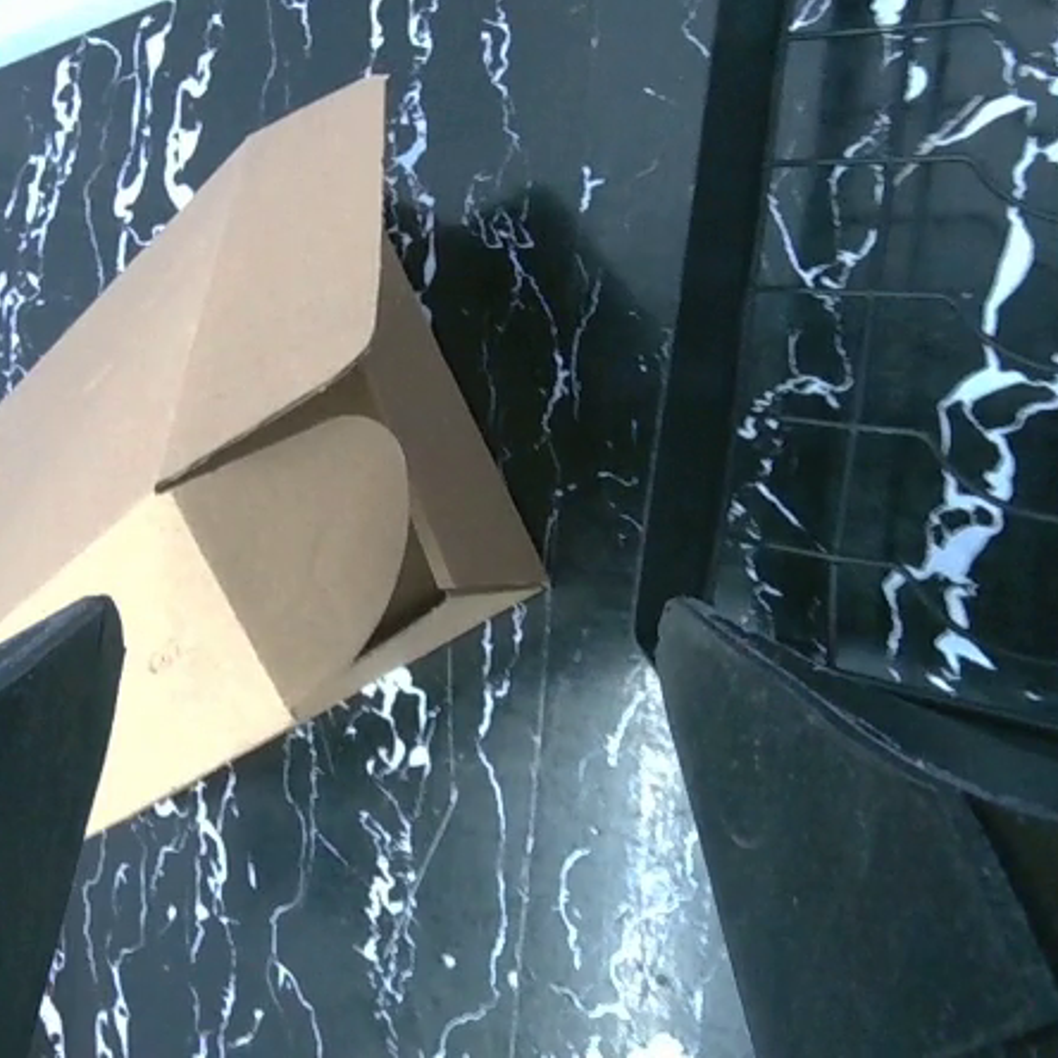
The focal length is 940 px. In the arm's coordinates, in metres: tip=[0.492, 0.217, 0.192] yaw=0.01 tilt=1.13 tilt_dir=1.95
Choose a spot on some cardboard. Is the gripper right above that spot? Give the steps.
Cardboard: at (241, 451)
Spot straight below the gripper: (734, 616)
Gap right in the picture: about -0.062 m
Gap up in the picture: about 0.038 m
Picture right, in the arm's axes = (cos(yaw), sin(yaw)) = (cos(0.01), sin(0.01)) = (1.000, 0.010)
Picture up, in the arm's axes = (-sin(yaw), cos(yaw)) = (-0.010, 1.000)
Move = gap right * picture right + gap up * picture up = -0.062 * (1.000, 0.010) + 0.038 * (-0.010, 1.000) = (-0.062, 0.037) m
Target = tip + move = (0.492, 0.217) + (-0.062, 0.037) = (0.430, 0.254) m
Length of the move = sqrt((-0.062)^2 + 0.037^2) = 0.072 m
Lined up (within 0.02 m)? 0.072 >= 0.02, so no
